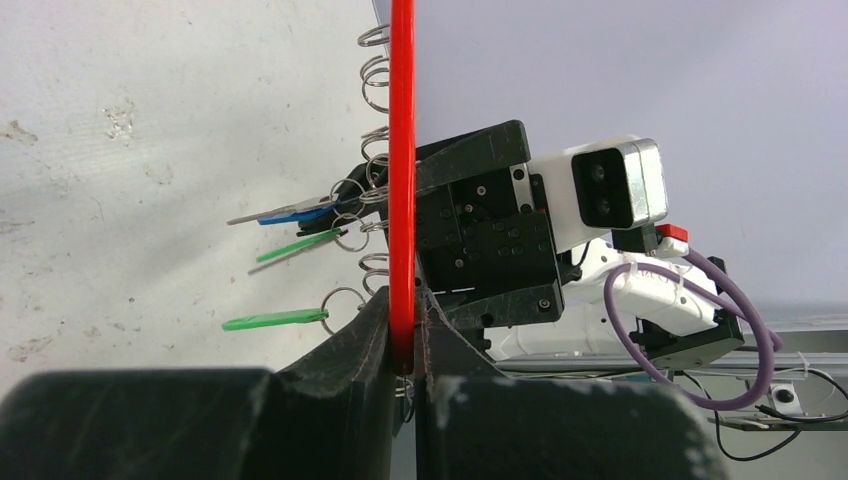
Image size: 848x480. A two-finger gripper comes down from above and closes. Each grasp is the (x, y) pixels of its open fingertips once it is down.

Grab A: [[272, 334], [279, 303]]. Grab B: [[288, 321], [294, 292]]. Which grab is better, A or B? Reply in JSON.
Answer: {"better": "A", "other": "finger_hits_object"}

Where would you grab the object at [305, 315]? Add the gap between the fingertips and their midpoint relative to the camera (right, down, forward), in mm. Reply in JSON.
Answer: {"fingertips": [[282, 302], [284, 334]], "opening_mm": 34, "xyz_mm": [-144, 76, 449]}

